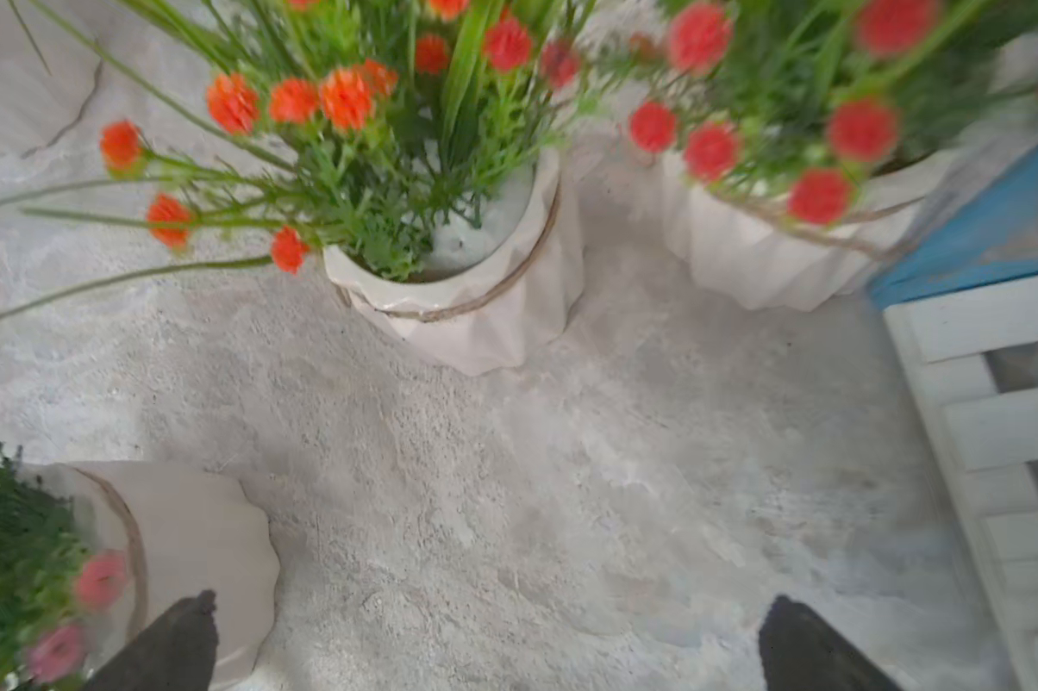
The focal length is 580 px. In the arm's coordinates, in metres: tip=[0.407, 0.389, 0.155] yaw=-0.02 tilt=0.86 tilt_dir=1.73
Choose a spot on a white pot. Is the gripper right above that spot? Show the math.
White pot: pixel (472, 320)
Where the gripper would land: (565, 574)
Offset right in the picture ~ -0.021 m
Offset up in the picture ~ 0.073 m
Picture right, in the arm's axes = (cos(yaw), sin(yaw)) = (cos(-0.02), sin(-0.02)) = (1.000, -0.020)
Picture up, in the arm's axes = (-sin(yaw), cos(yaw)) = (0.020, 1.000)
Move = offset right * picture right + offset up * picture up = -0.021 * (1.000, -0.020) + 0.073 * (0.020, 1.000) = (-0.020, 0.073) m
New position = tip + move = (0.407, 0.389) + (-0.020, 0.073) = (0.387, 0.462) m
Distance to move = sqrt((-0.020)**2 + 0.073**2) = 0.076 m
Lined up (within 0.02 m)? 0.076 >= 0.02, so no
